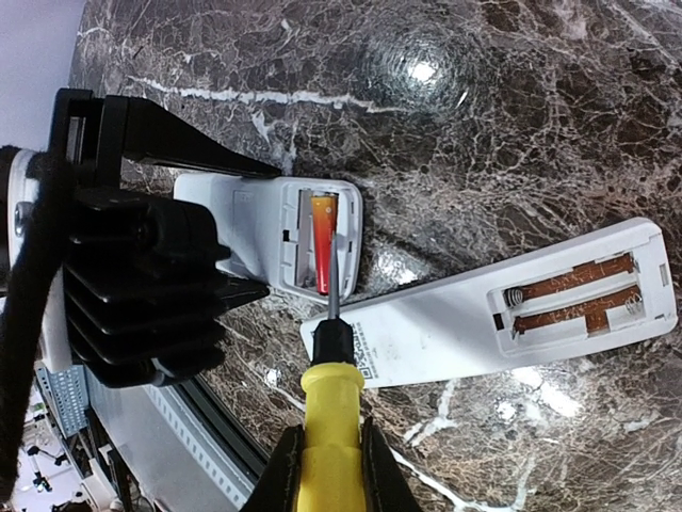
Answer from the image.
[INFO] depth of the spot at pixel (577, 292): 0.102m
[INFO] distance camera to the spot at pixel (59, 475): 2.153m
[INFO] the spot at pixel (422, 413) vs the spot at pixel (634, 335) closest: The spot at pixel (634, 335)
